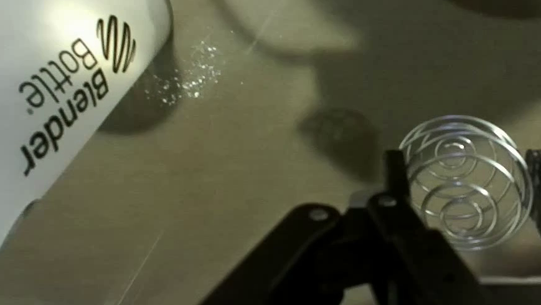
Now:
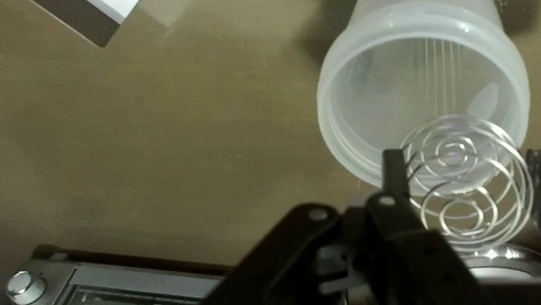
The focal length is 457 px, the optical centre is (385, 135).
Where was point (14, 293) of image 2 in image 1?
out of view
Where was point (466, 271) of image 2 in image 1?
on the gripper
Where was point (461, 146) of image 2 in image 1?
moved
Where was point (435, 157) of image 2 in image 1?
moved
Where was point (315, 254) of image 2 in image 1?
on the gripper
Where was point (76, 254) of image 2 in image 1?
out of view
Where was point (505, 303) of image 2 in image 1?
on the gripper
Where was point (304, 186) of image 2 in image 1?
[12, 258]
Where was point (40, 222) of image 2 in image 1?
out of view
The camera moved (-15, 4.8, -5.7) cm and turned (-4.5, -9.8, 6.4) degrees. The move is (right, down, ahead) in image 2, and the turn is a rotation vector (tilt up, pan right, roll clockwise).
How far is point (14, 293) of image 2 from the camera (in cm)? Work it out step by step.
Same point in image 1: out of view, so can't triangulate
Depth by eye ≈ 58.1 cm
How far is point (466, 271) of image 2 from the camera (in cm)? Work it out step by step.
Same point in image 1: it moves with the camera, so can't triangulate
Depth by eye ≈ 9.1 cm
